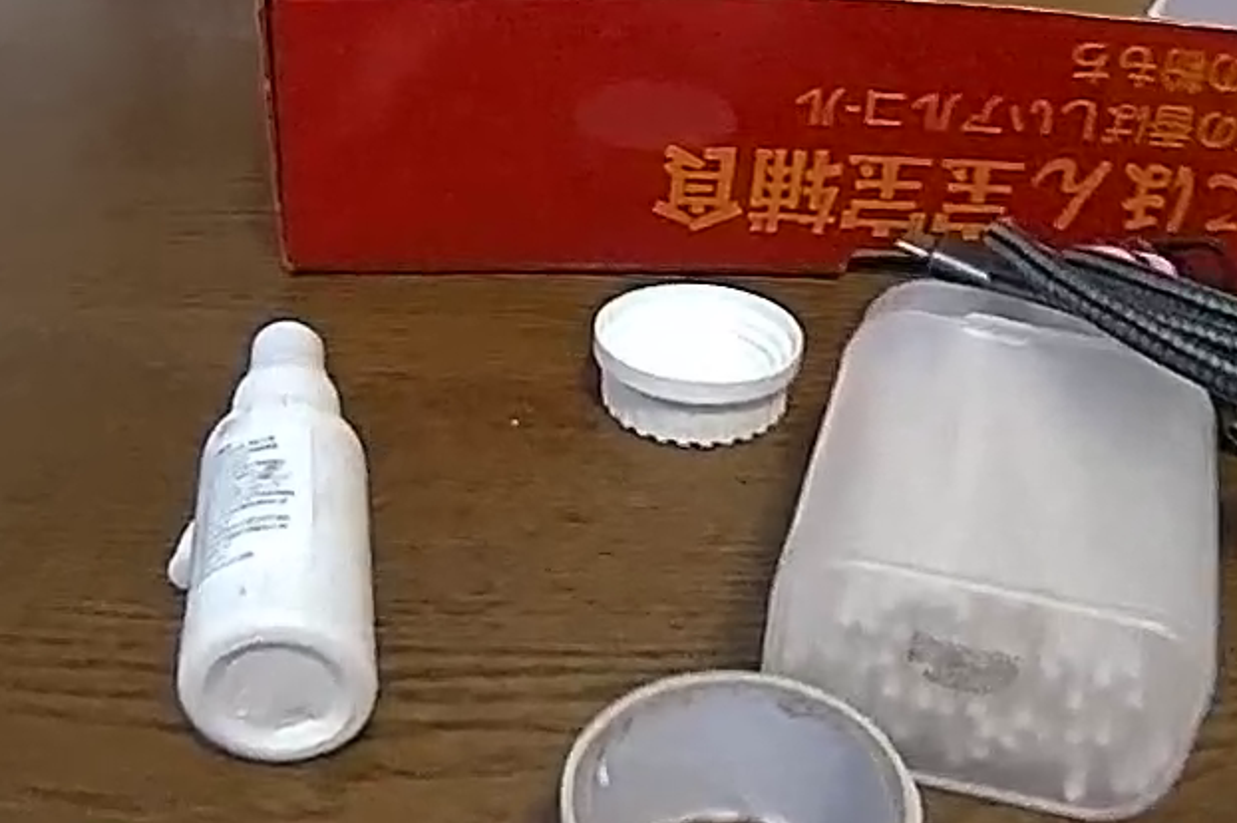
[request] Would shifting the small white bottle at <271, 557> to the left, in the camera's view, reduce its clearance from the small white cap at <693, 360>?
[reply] No
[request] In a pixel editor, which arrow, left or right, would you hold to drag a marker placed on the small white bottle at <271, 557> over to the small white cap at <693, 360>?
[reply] Right
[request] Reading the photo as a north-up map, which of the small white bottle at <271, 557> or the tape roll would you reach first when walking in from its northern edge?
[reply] The small white bottle
